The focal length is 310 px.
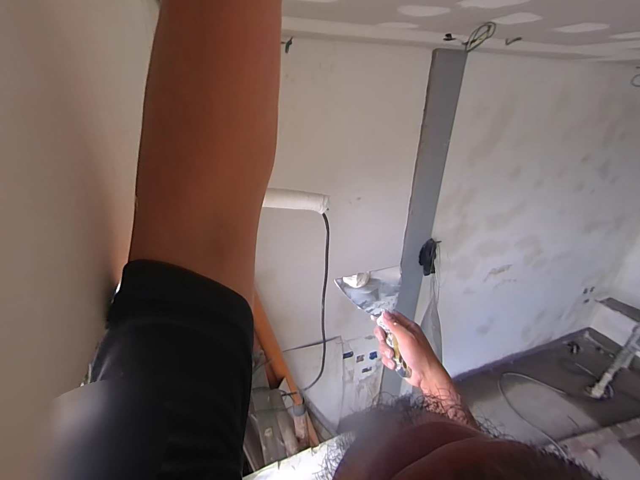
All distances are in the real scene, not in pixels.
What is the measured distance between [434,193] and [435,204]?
0.098 m

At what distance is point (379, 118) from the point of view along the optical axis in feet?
5.993

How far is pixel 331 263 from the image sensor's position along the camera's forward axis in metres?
2.131

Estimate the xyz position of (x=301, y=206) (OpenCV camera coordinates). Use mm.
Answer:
(-50, -89, 827)

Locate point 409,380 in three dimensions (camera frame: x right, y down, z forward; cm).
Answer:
(15.9, 25.0, 54.8)

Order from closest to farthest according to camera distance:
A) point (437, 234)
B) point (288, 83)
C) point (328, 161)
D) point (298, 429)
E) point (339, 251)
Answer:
point (298, 429), point (288, 83), point (328, 161), point (339, 251), point (437, 234)

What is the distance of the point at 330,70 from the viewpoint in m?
1.577

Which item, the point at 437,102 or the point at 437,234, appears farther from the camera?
the point at 437,234

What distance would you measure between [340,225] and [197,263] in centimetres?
185.6

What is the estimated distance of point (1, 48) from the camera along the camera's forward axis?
14.40 inches

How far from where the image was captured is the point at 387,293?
61.8 cm

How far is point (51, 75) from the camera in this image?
0.421 metres

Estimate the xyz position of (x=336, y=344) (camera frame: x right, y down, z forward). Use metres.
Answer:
(0.144, 0.881, 2.591)

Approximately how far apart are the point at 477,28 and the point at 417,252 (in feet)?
5.417

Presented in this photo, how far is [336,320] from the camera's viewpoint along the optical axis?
2559mm

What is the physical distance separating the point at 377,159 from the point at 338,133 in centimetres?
31.9

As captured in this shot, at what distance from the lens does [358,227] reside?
2071 mm

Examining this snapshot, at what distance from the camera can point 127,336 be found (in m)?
0.167

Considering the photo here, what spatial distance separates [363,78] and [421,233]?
119.6 centimetres

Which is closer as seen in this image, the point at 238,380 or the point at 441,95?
the point at 238,380

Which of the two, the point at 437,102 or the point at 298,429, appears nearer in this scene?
the point at 298,429

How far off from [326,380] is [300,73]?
231.4 cm

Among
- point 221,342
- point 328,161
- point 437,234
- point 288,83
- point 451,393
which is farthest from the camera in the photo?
point 437,234
